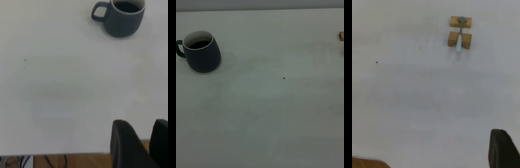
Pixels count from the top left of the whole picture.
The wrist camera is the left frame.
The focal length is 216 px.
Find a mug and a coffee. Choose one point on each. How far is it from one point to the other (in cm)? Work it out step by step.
Mug: pixel (120, 18), depth ≈ 51.4 cm
Coffee: pixel (127, 6), depth ≈ 56.8 cm
Difference across the image ≈ 5.7 cm
Depth difference = 56.8 - 51.4 = 5.4 cm
Distance = √(difference across the image² + depth difference²) = √(5.7² + 5.4²) = 7.9 cm
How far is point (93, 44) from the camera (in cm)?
57.8
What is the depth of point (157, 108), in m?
0.50
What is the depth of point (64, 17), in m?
0.62
